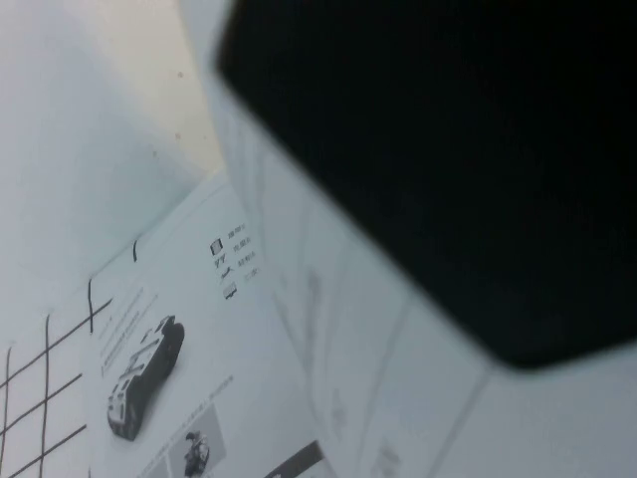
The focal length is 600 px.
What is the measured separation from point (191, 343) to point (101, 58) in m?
0.17

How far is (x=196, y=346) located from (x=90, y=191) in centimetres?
15.3

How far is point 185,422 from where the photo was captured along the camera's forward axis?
29.3cm

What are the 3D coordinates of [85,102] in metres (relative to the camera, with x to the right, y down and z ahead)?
(-0.136, -0.086, 0.360)

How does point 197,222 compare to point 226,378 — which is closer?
point 226,378

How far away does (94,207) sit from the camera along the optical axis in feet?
1.35

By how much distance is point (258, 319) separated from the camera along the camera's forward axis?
0.29 meters

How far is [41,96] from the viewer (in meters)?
0.35

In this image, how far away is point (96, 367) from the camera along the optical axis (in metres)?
0.40

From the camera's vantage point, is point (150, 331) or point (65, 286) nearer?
point (150, 331)

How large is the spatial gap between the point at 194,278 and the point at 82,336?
0.15 metres

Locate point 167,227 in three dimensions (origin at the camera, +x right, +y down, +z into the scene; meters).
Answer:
(-0.101, -0.013, 0.414)

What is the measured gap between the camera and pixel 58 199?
400 millimetres

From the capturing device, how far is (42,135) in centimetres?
36.8

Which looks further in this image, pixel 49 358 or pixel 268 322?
pixel 49 358

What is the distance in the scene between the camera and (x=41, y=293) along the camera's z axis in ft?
1.49

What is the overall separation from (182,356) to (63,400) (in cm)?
15.3
